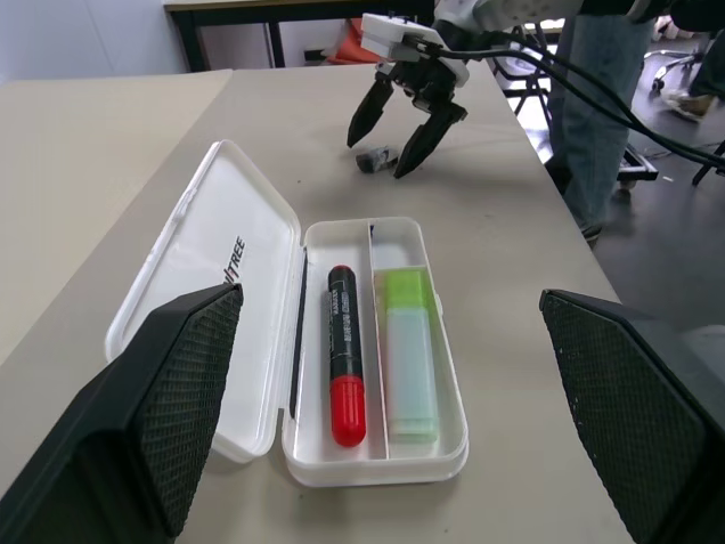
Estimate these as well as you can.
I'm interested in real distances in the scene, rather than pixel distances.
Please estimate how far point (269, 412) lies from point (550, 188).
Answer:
About 30 cm apart.
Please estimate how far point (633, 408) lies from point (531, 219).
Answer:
About 31 cm apart.
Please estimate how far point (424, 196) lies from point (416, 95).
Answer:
About 9 cm apart.
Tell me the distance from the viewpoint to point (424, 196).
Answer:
The camera is 40 cm from point (424, 196).
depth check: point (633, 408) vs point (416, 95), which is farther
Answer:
Point (416, 95), by depth.
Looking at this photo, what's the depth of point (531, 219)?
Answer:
Looks like 36 cm.
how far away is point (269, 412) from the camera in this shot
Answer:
Looks like 23 cm.
